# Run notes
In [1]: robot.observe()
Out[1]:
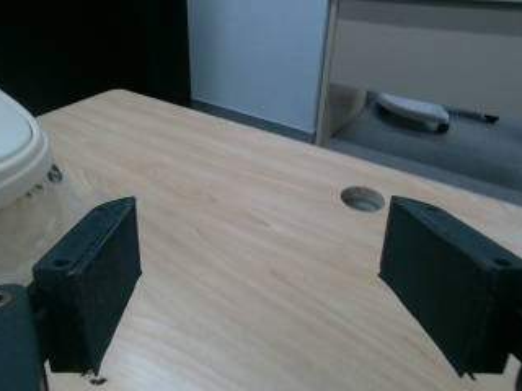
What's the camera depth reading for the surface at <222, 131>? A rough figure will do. about 55cm
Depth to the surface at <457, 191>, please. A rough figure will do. about 43cm
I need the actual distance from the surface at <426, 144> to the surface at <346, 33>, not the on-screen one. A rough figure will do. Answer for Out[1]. about 68cm
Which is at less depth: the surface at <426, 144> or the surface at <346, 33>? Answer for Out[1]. the surface at <346, 33>
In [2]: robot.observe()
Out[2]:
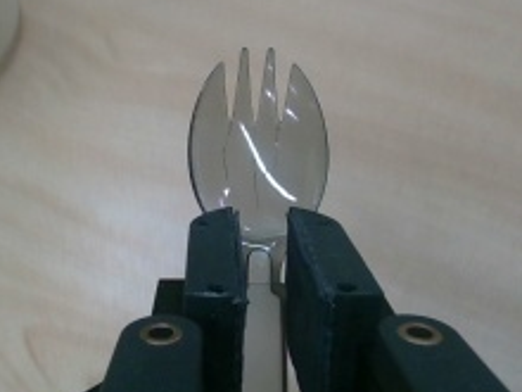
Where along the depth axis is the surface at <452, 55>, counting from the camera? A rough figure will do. about 21cm
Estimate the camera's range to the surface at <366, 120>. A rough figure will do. about 20cm
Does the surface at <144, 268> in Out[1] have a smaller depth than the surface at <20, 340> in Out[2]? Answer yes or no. no
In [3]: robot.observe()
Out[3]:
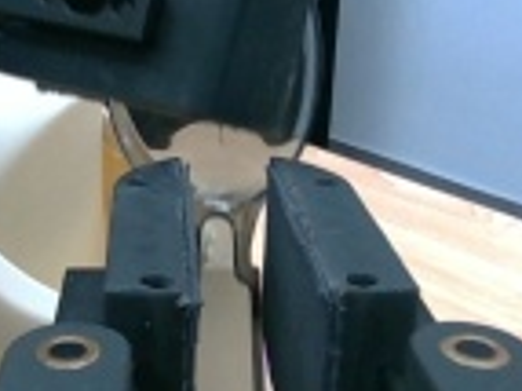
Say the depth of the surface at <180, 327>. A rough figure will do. about 8cm
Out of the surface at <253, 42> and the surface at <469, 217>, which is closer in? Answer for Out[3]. the surface at <253, 42>
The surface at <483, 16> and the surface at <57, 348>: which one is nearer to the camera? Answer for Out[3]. the surface at <57, 348>
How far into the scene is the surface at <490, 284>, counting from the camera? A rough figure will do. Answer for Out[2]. about 16cm
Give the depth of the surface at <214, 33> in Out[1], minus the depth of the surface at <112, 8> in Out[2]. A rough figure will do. 143cm
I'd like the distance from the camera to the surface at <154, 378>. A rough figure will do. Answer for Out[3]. about 8cm
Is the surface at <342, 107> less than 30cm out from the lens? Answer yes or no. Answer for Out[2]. yes
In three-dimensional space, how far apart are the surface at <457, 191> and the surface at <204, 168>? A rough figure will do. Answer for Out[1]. about 31cm
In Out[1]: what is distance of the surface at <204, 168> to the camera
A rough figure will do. about 46cm
